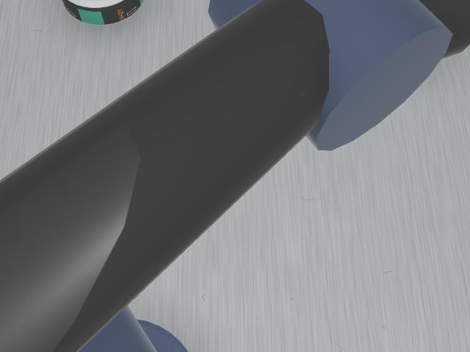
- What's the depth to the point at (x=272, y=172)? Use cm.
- 51.1 centimetres.
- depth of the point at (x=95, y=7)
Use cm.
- 54.4 centimetres.
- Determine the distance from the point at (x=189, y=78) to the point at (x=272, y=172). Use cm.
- 28.7 centimetres.
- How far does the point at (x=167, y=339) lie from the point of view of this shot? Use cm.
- 41.9 centimetres.
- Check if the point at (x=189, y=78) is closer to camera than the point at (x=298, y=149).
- Yes.
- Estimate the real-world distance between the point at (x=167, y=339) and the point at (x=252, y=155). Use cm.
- 23.1 centimetres.
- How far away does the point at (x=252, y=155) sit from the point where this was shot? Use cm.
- 23.5 centimetres.
